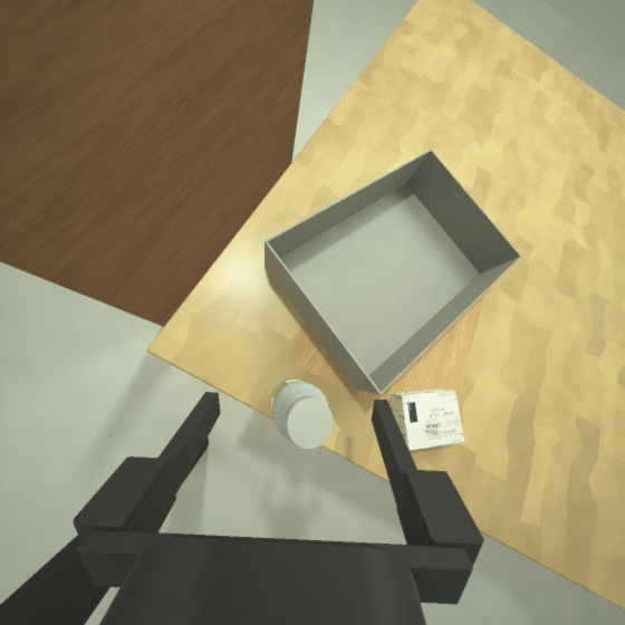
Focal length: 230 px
To grasp the bin @ (390, 268), the jaws have to slide right.
Centering the claw on the box @ (428, 417) means moving it 0.14 m right and 0.08 m down.
The along-axis distance from the fingertips to the box @ (428, 417) works out to 0.08 m.
Relative to the fingertips, the closer of the surface at (417, 457) and the bottle @ (303, 414) is the bottle @ (303, 414).
To bring the fingertips to the surface at (583, 566), the gripper must move 0.35 m right, 0.28 m down and 0.04 m forward.
The side offset from the fingertips to the surface at (391, 365) works out to 0.10 m right.
